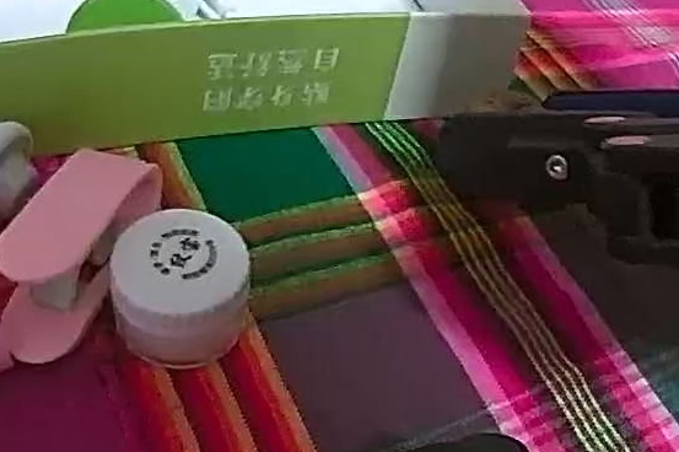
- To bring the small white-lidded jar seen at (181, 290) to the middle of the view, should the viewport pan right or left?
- left
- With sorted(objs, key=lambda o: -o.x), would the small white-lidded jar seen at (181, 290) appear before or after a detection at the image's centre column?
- after
